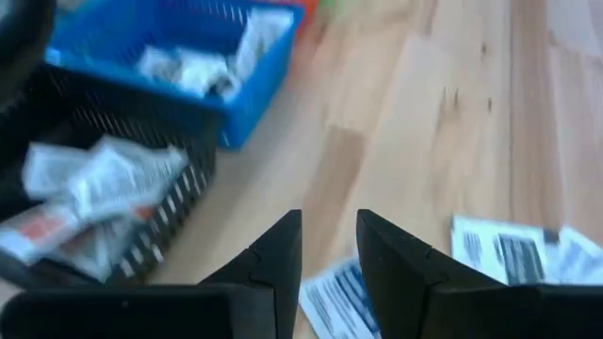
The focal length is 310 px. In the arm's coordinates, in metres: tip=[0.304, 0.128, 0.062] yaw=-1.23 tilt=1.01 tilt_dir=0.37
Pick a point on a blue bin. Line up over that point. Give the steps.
Blue bin: at (99, 42)
Going straight down, the gripper lands at: (329, 287)
Offset right in the picture ~ -0.169 m
Offset up in the picture ~ 0.171 m
Picture right, in the arm's axes = (cos(yaw), sin(yaw)) = (cos(-1.23), sin(-1.23)) = (0.334, -0.942)
Picture up, in the arm's axes = (-sin(yaw), cos(yaw)) = (0.942, 0.334)
Move = offset right * picture right + offset up * picture up = -0.169 * (0.334, -0.942) + 0.171 * (0.942, 0.334) = (0.105, 0.216) m
Target = tip + move = (0.304, 0.128) + (0.105, 0.216) = (0.409, 0.344) m
Distance to move = sqrt(0.105**2 + 0.216**2) = 0.240 m
Lined up to begin with (within 0.02 m)? 0.240 >= 0.02, so no
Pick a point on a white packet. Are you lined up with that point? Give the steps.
White packet: at (44, 226)
Going straight down, the gripper lands at: (329, 287)
Offset right in the picture ~ -0.150 m
Offset up in the picture ~ 0.023 m
Picture right, in the arm's axes = (cos(yaw), sin(yaw)) = (cos(-1.23), sin(-1.23)) = (0.334, -0.942)
Picture up, in the arm's axes = (-sin(yaw), cos(yaw)) = (0.942, 0.334)
Move = offset right * picture right + offset up * picture up = -0.150 * (0.334, -0.942) + 0.023 * (0.942, 0.334) = (-0.028, 0.149) m
Target = tip + move = (0.304, 0.128) + (-0.028, 0.149) = (0.276, 0.277) m
Distance to move = sqrt((-0.028)**2 + 0.149**2) = 0.152 m
Lined up (within 0.02 m)? 0.152 >= 0.02, so no
